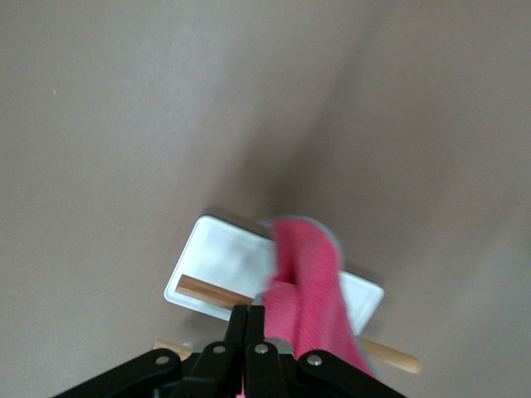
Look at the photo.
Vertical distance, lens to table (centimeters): 33.0
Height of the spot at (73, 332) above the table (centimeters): 0.0
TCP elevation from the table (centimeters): 18.8
